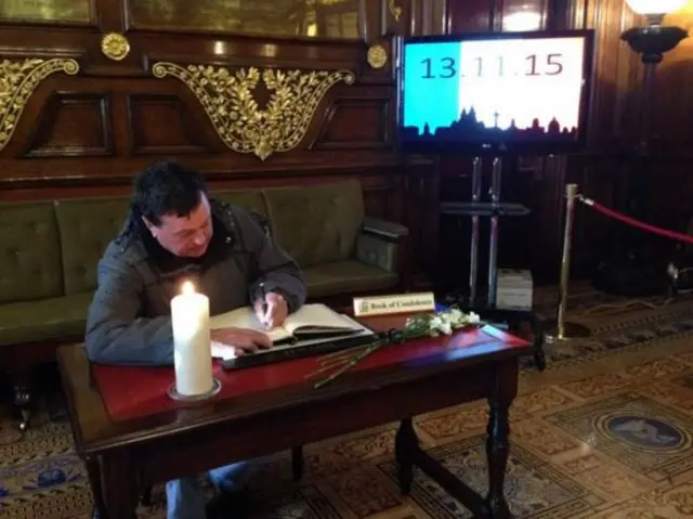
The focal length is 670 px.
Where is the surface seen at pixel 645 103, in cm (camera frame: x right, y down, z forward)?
(190, -99, 425)

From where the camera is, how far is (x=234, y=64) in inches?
133

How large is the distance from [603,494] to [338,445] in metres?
0.91

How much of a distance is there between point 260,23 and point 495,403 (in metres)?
2.49

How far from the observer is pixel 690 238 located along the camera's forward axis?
337 centimetres

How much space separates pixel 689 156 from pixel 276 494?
3969mm

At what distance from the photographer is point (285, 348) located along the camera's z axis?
1618 mm

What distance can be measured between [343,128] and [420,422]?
183 cm

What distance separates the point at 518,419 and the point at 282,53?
86.1 inches

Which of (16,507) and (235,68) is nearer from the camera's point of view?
(16,507)

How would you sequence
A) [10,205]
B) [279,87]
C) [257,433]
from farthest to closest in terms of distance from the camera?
[279,87] > [10,205] > [257,433]

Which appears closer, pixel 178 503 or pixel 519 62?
pixel 178 503

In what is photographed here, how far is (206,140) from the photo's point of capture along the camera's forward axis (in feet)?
11.2

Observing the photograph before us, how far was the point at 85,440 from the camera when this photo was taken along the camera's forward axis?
1.23 meters

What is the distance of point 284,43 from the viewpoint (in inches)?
139

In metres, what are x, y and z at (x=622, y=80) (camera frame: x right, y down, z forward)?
(1.88, -1.22, 4.55)

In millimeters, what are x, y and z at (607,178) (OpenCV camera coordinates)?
(1846, -573, 4715)

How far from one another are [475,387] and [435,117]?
6.71ft

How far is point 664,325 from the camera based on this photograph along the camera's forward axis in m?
3.84

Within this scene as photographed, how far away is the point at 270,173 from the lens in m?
3.60

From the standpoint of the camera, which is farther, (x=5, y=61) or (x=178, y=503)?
(x=5, y=61)

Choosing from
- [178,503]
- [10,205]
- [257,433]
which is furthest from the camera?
[10,205]

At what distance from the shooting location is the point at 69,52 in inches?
119
